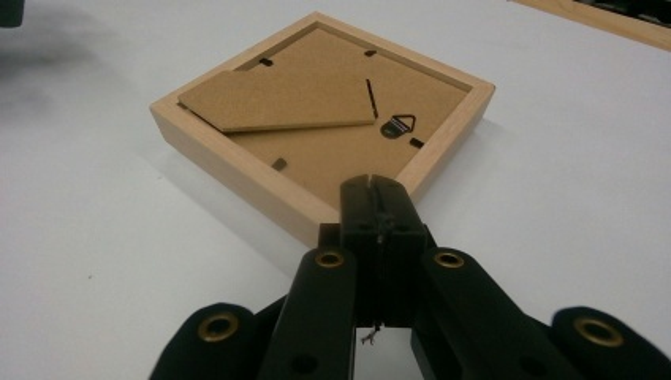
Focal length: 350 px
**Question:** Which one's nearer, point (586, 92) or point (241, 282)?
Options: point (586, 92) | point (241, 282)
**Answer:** point (241, 282)

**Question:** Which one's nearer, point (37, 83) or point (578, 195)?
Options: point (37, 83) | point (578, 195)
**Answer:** point (578, 195)

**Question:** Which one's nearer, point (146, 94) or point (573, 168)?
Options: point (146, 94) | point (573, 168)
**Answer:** point (573, 168)

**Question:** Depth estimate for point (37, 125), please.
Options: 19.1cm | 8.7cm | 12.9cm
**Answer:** 19.1cm

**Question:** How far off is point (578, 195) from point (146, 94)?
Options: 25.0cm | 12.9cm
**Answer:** 25.0cm

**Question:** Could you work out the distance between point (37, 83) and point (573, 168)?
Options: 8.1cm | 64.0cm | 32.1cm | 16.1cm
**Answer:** 32.1cm

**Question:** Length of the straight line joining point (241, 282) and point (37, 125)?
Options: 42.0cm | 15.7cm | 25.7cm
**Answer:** 15.7cm

